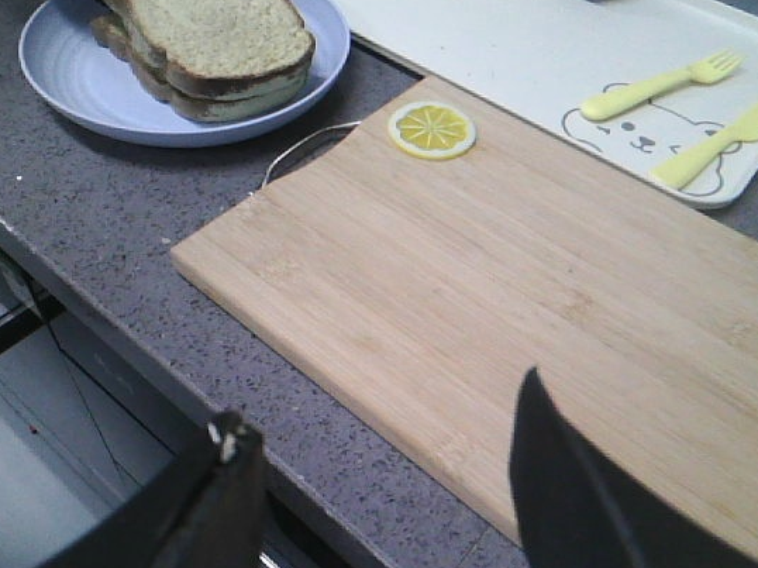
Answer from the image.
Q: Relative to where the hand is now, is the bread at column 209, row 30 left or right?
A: Going by the photo, left.
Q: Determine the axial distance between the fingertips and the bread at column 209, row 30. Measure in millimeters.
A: Estimated 379mm.
